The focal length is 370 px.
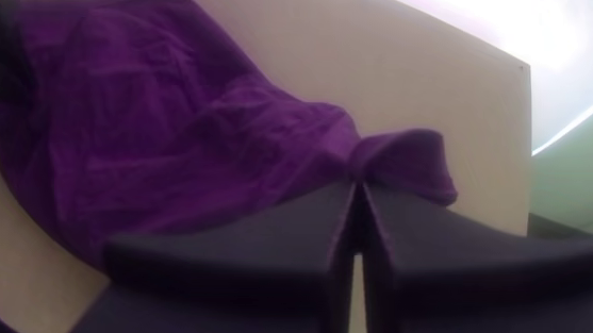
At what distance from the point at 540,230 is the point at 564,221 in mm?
116

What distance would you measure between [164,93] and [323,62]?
8.37 inches

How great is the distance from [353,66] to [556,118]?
652 mm

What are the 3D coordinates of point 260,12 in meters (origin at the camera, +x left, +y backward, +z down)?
(0.056, -0.478, -0.212)

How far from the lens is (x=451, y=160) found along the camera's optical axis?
42.9cm

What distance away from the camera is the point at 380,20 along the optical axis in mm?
502

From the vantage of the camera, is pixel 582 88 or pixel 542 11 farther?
pixel 582 88

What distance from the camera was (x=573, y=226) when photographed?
1.199 m

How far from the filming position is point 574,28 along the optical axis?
52.0 centimetres

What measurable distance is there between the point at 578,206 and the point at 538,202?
170mm

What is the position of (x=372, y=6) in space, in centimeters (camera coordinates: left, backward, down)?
(-11.2, -51.0, -24.2)

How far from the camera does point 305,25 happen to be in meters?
0.479

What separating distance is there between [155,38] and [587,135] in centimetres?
100.3

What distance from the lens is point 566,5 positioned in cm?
49.0

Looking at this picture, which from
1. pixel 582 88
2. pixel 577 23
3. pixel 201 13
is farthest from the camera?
pixel 582 88

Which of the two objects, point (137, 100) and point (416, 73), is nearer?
point (137, 100)

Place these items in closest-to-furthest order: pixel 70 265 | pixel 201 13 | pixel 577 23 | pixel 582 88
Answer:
pixel 70 265 < pixel 201 13 < pixel 577 23 < pixel 582 88

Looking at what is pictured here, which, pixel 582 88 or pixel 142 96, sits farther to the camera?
pixel 582 88

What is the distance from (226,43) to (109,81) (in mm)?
148

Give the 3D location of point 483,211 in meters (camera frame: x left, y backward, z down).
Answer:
(-0.226, -0.409, 0.064)

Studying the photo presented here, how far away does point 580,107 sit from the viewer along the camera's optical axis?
686mm

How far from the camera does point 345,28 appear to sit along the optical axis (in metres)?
0.487

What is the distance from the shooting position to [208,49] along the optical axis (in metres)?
0.404
